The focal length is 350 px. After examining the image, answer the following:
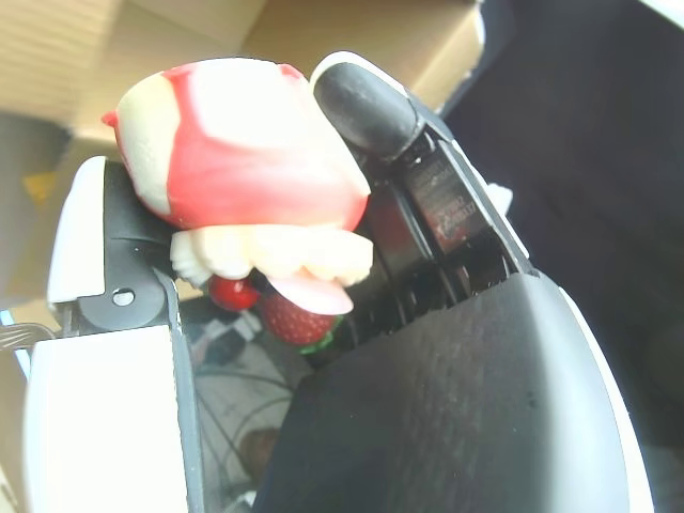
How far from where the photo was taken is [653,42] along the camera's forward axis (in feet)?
1.002

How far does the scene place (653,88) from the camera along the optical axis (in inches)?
12.79

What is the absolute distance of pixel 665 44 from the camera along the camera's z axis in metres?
0.299
